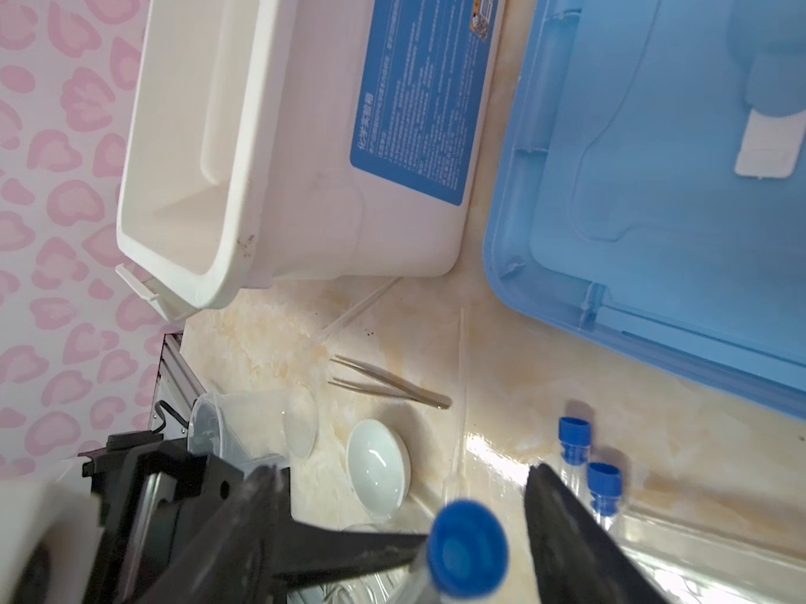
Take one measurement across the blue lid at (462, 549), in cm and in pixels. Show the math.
Real size ≈ 1.7 cm
Opposite edges: (427, 552), (507, 546)
Size in pixels = √((507 - 427)² + (552 - 546)²) = 80 px
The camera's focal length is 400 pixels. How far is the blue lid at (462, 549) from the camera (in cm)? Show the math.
Distance from the camera = focal length × real size / size in pixels = 400 × 1.7 / 80 = 8.5 cm
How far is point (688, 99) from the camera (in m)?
0.190
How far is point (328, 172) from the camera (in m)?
0.183
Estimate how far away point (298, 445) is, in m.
0.404
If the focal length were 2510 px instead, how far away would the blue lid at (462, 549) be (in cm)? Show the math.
Distance from the camera = focal length × real size / size in pixels = 2510 × 1.7 / 80 = 53.3 cm
